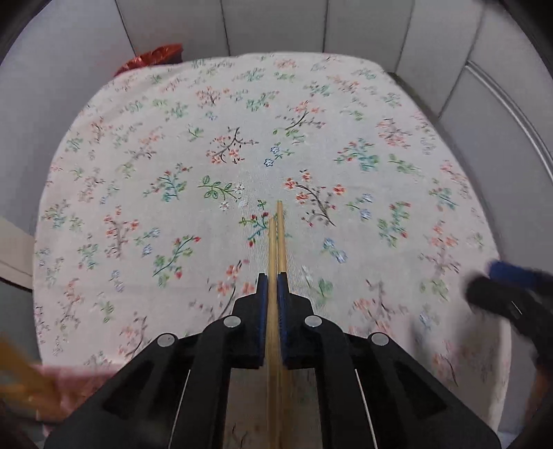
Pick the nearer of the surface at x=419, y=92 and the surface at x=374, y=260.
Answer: The surface at x=374, y=260, it seems.
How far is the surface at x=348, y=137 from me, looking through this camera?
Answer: About 21 cm from the camera.
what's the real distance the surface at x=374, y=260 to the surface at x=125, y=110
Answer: It comes to 41 cm.
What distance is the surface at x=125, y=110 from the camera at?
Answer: It's 25 cm away.
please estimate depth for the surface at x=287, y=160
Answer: Its depth is about 20 cm.
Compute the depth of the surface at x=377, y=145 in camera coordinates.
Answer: 20 cm or so.
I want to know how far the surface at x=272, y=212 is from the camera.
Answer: Maybe 18 cm.
